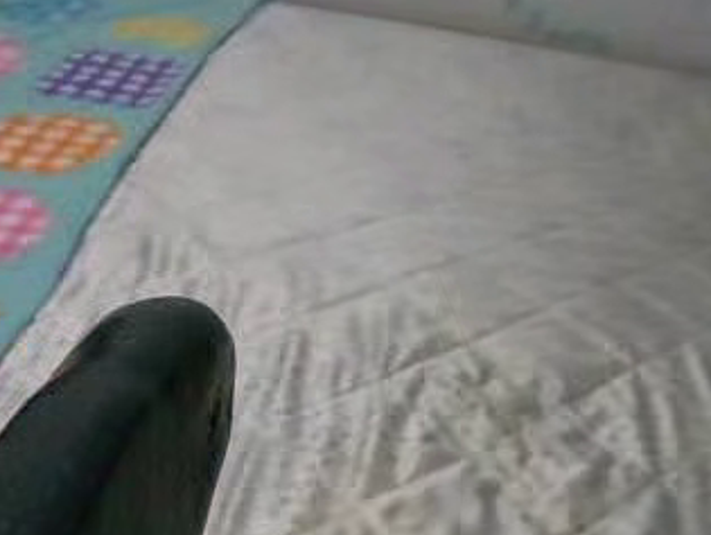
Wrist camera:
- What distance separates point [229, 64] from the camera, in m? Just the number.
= 1.189
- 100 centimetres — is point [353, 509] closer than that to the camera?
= yes
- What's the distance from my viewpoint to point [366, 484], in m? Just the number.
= 0.598
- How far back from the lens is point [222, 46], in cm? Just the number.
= 123.2
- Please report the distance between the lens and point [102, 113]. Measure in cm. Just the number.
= 102.0
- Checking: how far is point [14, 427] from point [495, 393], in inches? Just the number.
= 24.9
